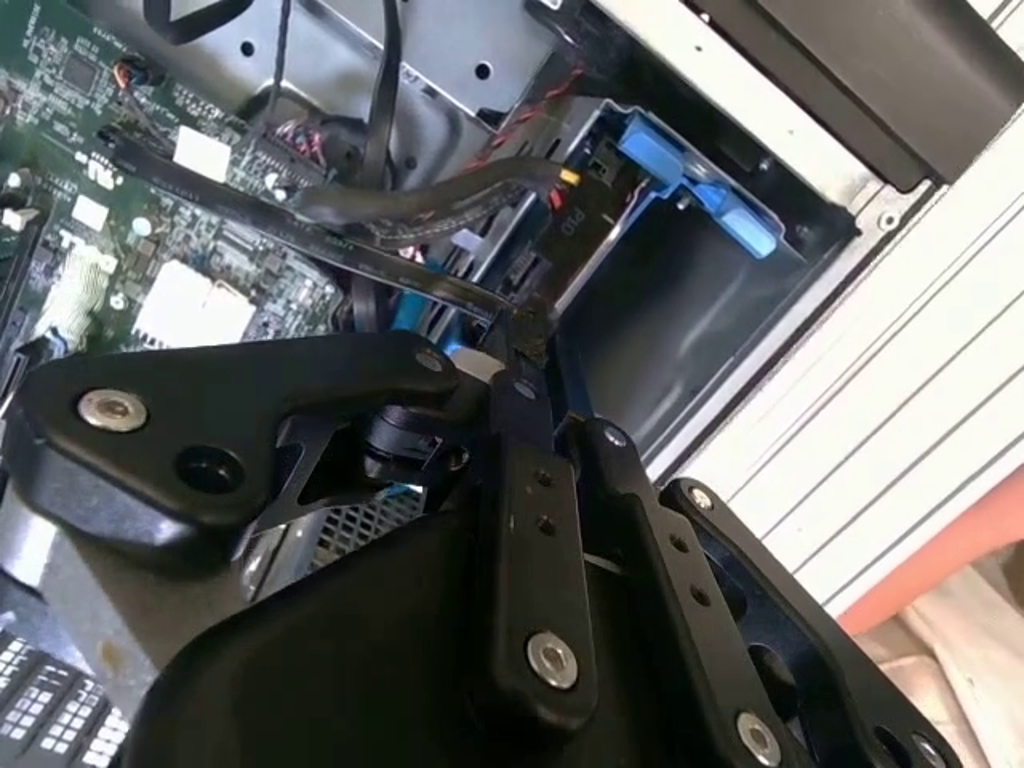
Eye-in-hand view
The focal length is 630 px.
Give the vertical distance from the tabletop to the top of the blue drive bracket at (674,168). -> About 15.9 centimetres.
